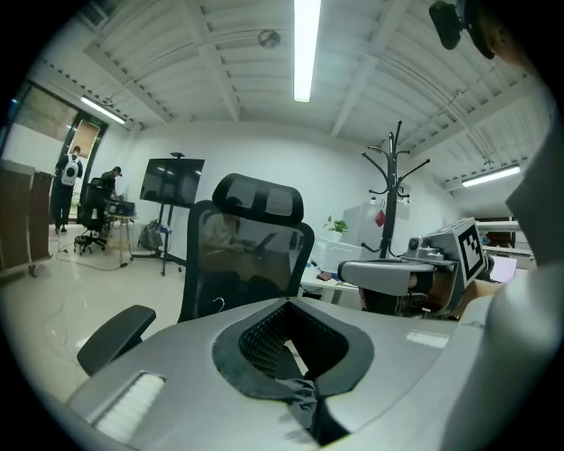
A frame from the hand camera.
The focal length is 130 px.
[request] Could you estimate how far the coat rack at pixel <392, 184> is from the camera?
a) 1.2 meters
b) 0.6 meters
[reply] b
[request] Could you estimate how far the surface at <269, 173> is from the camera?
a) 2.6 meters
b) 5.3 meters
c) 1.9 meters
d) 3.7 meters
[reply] c
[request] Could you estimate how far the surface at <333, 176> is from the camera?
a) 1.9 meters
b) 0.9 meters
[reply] a
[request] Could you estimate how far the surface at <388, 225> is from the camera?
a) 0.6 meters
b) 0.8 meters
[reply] a
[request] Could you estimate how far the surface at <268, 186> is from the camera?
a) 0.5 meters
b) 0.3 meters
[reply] a
